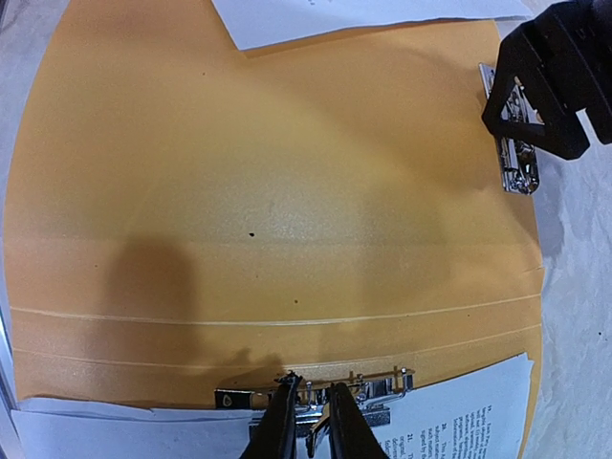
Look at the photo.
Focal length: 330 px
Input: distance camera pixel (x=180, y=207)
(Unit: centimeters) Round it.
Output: 14 cm.
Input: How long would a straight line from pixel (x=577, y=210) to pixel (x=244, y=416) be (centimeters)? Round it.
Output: 28 cm.
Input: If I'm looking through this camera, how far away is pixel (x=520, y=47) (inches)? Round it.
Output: 4 in.
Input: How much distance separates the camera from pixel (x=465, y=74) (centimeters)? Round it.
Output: 19 cm.
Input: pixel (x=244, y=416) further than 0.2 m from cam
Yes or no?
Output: No.
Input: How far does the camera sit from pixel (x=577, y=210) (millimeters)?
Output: 204 mm.
